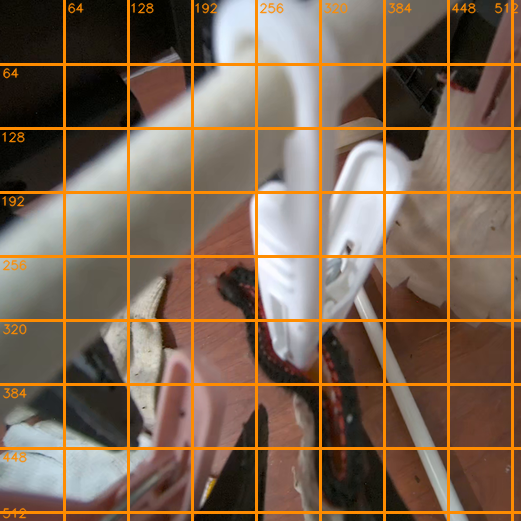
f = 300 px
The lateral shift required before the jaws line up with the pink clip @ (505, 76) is 0.067 metres right.
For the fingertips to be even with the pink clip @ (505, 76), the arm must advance 0.054 metres.
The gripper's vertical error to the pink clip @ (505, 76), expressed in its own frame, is 0.094 metres up.
